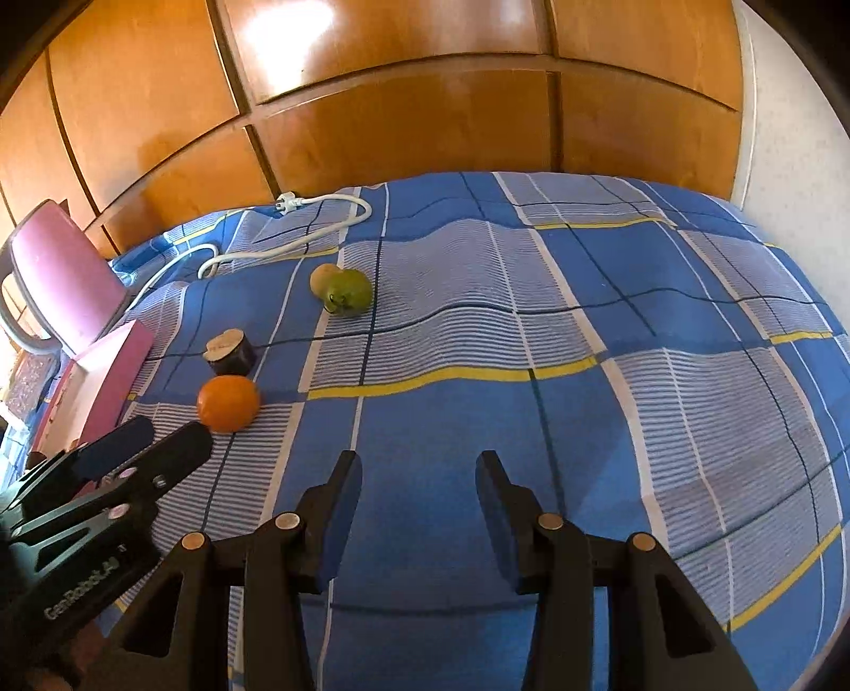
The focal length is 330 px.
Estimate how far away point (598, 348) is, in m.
0.16
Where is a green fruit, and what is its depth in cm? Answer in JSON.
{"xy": [346, 293], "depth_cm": 20.0}
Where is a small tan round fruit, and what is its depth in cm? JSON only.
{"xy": [325, 272], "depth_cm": 22.5}
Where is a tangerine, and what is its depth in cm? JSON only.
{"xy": [228, 399], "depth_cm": 15.2}
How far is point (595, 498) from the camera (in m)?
0.11
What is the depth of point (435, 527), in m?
0.12
